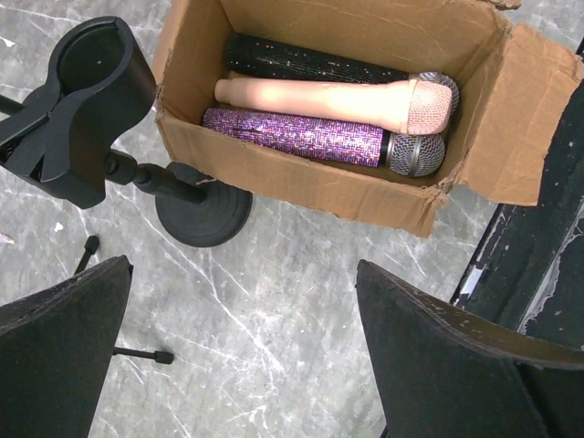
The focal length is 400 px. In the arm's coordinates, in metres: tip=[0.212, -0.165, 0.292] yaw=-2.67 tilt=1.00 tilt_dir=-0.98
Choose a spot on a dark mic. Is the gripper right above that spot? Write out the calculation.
Dark mic: pixel (257, 57)
Going straight down, the gripper lands at: (300, 263)
Gap right in the image ≈ -0.040 m
Gap up in the image ≈ 0.214 m
Image right, in the arm's axes = (cos(yaw), sin(yaw)) = (cos(-2.67), sin(-2.67)) = (-0.891, -0.454)
Image up, in the arm's axes = (-sin(yaw), cos(yaw)) = (0.454, -0.891)
Move = gap right * image right + gap up * image up = -0.040 * (-0.891, -0.454) + 0.214 * (0.454, -0.891) = (0.133, -0.173) m
Target = tip + move = (0.212, -0.165) + (0.133, -0.173) = (0.345, -0.338) m
Distance to move = sqrt(0.133^2 + (-0.173)^2) = 0.218 m
Lined up (within 0.02 m)? 0.218 >= 0.02, so no
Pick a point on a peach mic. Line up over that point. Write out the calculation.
Peach mic: pixel (405, 105)
Going straight down, the gripper lands at: (300, 263)
Gap right in the image ≈ 0.095 m
Gap up in the image ≈ 0.132 m
Image right, in the arm's axes = (cos(yaw), sin(yaw)) = (cos(-2.67), sin(-2.67)) = (-0.891, -0.454)
Image up, in the arm's axes = (-sin(yaw), cos(yaw)) = (0.454, -0.891)
Move = gap right * image right + gap up * image up = 0.095 * (-0.891, -0.454) + 0.132 * (0.454, -0.891) = (-0.025, -0.161) m
Target = tip + move = (0.212, -0.165) + (-0.025, -0.161) = (0.187, -0.326) m
Distance to move = sqrt((-0.025)^2 + (-0.161)^2) = 0.163 m
Already lined up (within 0.02 m)? 0.163 >= 0.02, so no
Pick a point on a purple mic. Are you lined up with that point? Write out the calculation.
Purple mic: pixel (357, 143)
Going straight down, the gripper lands at: (300, 263)
Gap right in the image ≈ 0.059 m
Gap up in the image ≈ 0.113 m
Image right, in the arm's axes = (cos(yaw), sin(yaw)) = (cos(-2.67), sin(-2.67)) = (-0.891, -0.454)
Image up, in the arm's axes = (-sin(yaw), cos(yaw)) = (0.454, -0.891)
Move = gap right * image right + gap up * image up = 0.059 * (-0.891, -0.454) + 0.113 * (0.454, -0.891) = (-0.001, -0.127) m
Target = tip + move = (0.212, -0.165) + (-0.001, -0.127) = (0.211, -0.292) m
Distance to move = sqrt((-0.001)^2 + (-0.127)^2) = 0.127 m
Lined up (within 0.02 m)? 0.127 >= 0.02, so no
